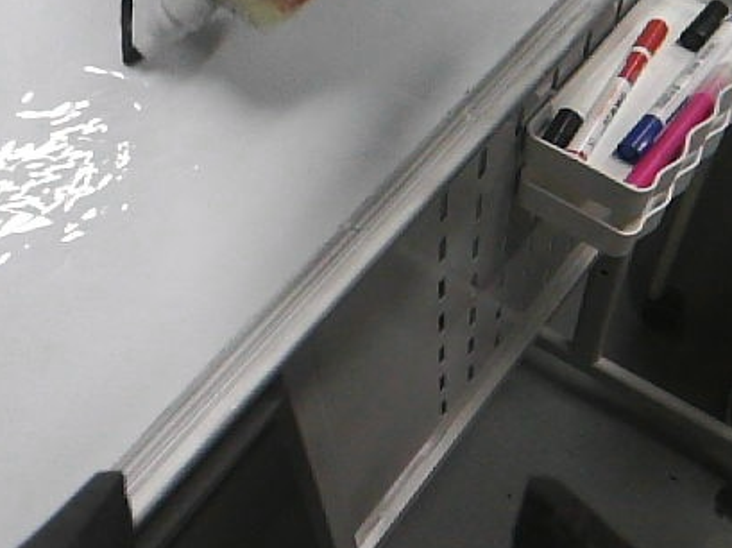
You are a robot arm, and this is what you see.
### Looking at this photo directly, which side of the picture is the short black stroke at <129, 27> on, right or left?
left

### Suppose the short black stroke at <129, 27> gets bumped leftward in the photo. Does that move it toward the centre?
no

